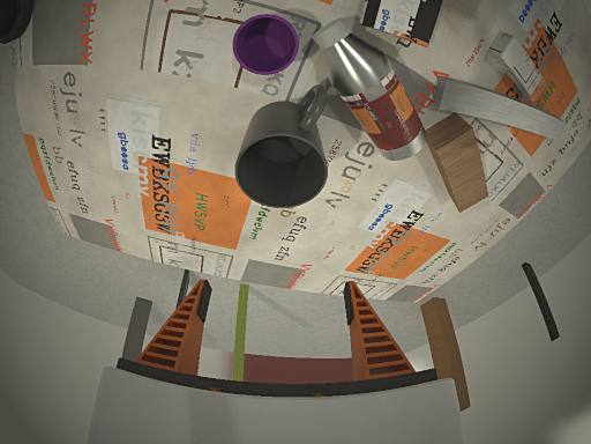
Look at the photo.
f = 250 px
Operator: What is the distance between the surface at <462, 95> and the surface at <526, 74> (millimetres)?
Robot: 98
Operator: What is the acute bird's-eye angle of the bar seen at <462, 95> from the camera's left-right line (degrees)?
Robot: 1
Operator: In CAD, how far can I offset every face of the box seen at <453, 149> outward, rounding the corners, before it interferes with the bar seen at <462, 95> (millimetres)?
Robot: 5
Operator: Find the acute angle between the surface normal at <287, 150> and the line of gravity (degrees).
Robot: 0
